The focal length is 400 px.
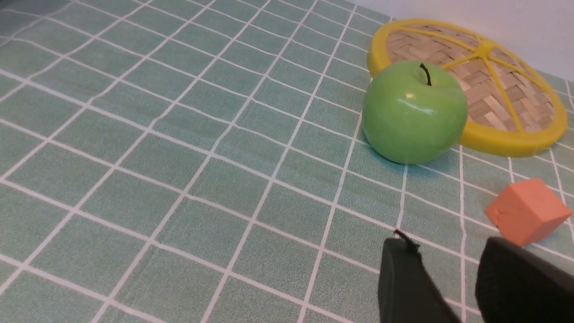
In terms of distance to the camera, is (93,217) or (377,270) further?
(377,270)

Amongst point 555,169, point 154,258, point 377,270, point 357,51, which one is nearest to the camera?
point 154,258

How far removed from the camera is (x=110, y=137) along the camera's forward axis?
274mm

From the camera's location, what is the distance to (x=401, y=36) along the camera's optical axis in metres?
0.45

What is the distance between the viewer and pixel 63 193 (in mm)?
236

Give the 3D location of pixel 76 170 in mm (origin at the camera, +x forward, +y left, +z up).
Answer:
(249, 130, -2)

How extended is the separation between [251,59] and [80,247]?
23.1 cm

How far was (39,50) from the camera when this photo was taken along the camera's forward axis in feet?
1.03

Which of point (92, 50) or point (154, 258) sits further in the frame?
point (92, 50)

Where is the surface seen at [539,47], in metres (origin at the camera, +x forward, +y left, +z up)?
(0.512, -0.315, 0.150)

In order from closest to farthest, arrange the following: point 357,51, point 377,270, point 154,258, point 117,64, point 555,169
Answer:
point 154,258 < point 377,270 < point 117,64 < point 555,169 < point 357,51

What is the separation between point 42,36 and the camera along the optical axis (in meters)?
0.33

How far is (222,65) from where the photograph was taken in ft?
1.19

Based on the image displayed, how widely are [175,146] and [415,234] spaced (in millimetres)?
178

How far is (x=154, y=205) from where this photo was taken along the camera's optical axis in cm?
24.6

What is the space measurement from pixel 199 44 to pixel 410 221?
244 millimetres

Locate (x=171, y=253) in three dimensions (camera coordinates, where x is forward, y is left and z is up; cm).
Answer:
(22.8, 6.6, -4.9)

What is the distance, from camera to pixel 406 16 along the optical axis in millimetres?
521

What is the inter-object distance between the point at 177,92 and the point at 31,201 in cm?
13.6

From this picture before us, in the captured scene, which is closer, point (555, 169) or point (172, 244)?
point (172, 244)

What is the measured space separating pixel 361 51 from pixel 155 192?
0.948 ft

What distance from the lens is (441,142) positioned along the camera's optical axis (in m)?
0.30

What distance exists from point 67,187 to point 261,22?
0.904 ft
